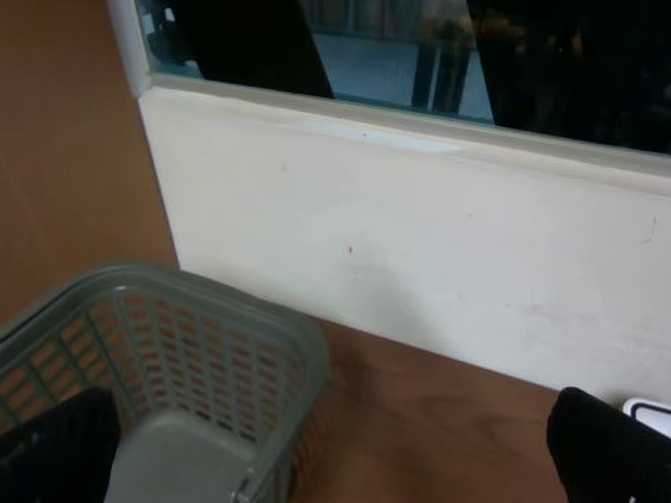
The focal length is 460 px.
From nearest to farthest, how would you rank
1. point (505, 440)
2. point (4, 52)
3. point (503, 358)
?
point (4, 52) < point (505, 440) < point (503, 358)

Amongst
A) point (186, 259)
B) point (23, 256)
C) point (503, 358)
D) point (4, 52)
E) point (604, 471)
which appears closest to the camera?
point (604, 471)

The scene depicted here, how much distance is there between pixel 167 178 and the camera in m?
0.764

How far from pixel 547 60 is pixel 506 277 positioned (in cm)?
27.9

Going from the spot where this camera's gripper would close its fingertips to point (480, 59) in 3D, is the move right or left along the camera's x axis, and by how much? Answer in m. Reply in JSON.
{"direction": "right", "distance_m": 0.167}

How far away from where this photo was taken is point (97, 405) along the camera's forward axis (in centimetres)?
8.8

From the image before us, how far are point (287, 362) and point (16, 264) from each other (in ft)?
1.254

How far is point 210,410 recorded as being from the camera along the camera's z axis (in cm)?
58.4

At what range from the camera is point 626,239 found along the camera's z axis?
535 millimetres

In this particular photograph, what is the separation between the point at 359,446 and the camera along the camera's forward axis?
25.08 inches

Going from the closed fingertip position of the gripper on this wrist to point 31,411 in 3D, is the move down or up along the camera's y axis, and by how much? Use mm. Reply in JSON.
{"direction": "down", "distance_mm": 128}

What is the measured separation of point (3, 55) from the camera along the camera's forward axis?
1.597 feet

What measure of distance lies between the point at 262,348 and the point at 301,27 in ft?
1.303

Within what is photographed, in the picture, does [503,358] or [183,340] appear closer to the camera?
[183,340]

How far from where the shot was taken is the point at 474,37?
50.4 centimetres

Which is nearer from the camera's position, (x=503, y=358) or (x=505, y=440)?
(x=505, y=440)

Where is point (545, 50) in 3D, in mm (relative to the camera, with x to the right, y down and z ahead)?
(227, -216, 489)

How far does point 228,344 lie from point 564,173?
1.387 ft

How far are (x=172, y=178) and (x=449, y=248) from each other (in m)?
0.465

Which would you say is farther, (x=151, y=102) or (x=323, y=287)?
(x=323, y=287)

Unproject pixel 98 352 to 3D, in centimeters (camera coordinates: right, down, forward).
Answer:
(-26.9, 11.5, 51.0)

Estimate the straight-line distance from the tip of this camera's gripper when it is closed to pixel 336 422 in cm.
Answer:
61.0

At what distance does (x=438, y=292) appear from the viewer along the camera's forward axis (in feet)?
2.270

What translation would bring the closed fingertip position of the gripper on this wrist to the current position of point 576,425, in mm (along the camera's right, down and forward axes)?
(47, -1, -11)

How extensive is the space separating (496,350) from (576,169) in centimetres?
32.0

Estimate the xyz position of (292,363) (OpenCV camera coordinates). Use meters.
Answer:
(-0.041, 0.109, 0.438)

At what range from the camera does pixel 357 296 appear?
76.2 cm
